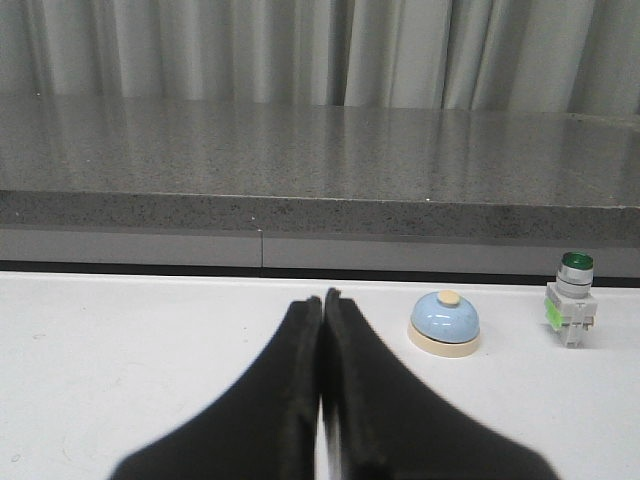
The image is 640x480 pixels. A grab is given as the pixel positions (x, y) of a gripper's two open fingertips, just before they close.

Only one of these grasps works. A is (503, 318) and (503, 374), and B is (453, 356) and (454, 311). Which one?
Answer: B

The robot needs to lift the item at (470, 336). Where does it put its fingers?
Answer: [[405, 342], [488, 321]]

